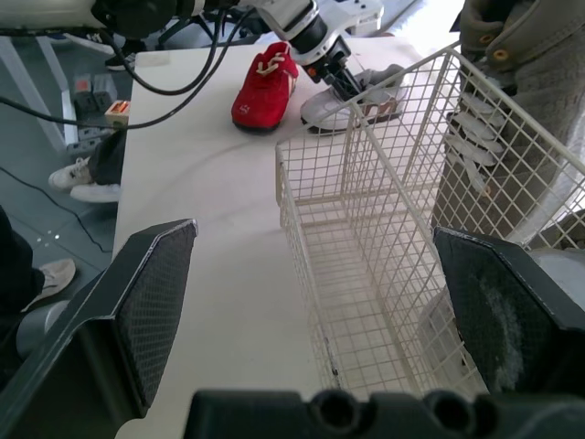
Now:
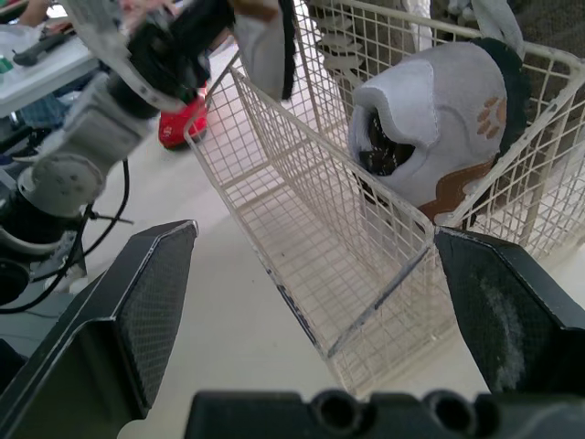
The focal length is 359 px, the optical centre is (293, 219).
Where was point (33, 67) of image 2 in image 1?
out of view
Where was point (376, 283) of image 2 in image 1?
[405, 370]
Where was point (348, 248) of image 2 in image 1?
[388, 319]
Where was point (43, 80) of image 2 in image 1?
out of view
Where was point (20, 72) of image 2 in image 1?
out of view
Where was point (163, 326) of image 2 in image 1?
on the gripper
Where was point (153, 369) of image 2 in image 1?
on the gripper
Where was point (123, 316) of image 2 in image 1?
on the gripper
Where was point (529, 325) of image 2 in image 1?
on the gripper
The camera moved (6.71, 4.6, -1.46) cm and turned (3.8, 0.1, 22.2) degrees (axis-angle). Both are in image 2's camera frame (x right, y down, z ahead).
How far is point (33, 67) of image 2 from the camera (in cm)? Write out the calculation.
Same point in image 1: out of view, so can't triangulate
Depth ≈ 103.1 cm
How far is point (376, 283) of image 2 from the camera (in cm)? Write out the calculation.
Same point in image 1: (405, 370)
Lens distortion: small
Without the rotation = (405, 370) rotated by (-3.8, -0.1, -22.2) degrees = (462, 343)
Disparity in x = 462 - 376 = 86 px
Pixels from centre = 462 - 293 = 169 px
Depth = (focal length · move right - pixels from centre · move ahead) / disparity = (359 · 6.71 - 169 · (-1.46)) / 86 = (2408.89 - (-246.74)) / 86 = 2655.63 / 86 = 30.9 cm
